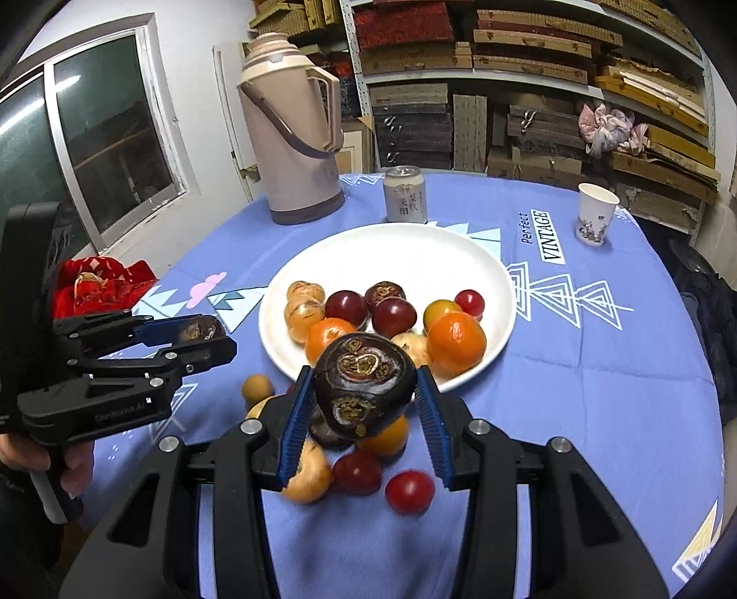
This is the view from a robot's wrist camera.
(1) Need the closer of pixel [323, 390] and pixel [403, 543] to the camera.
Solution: pixel [323, 390]
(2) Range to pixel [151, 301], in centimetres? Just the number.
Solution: 38.9
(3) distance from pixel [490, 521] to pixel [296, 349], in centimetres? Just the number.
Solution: 24.1
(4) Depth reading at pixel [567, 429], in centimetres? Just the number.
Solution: 16.6
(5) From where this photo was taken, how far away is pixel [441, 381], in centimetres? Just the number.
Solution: 20.4
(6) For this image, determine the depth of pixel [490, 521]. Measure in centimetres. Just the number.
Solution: 4.1
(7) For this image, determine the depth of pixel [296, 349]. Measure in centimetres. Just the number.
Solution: 26.4
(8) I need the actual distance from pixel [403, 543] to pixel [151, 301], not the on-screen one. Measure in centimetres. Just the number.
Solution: 49.6
